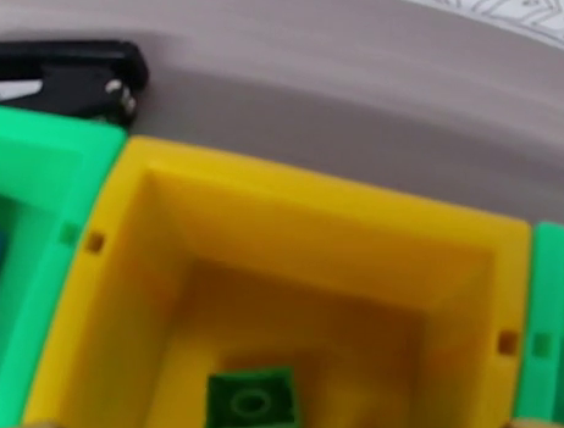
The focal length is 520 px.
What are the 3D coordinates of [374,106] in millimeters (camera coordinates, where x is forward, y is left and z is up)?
(237, -44, 51)

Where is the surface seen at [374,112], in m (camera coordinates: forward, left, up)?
(0.236, -0.043, 0.048)

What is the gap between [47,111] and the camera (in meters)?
0.212

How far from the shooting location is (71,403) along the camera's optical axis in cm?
11.9

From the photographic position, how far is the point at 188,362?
0.627ft

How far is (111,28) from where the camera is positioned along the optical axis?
26.3 centimetres

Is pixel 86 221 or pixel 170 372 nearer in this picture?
pixel 86 221

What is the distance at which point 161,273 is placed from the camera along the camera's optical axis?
171 mm

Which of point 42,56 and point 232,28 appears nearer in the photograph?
point 42,56

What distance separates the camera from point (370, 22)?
258mm

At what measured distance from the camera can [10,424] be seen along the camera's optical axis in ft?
0.369

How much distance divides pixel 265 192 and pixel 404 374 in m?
0.100

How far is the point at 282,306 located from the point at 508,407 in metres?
0.105

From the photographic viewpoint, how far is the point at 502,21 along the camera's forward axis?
0.932ft

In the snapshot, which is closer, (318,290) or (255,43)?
(318,290)

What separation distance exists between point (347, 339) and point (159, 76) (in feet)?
0.516

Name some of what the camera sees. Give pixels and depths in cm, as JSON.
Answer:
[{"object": "yellow bin", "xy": [320, 192], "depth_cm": 13.7}]

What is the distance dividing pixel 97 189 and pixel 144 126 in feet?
0.346
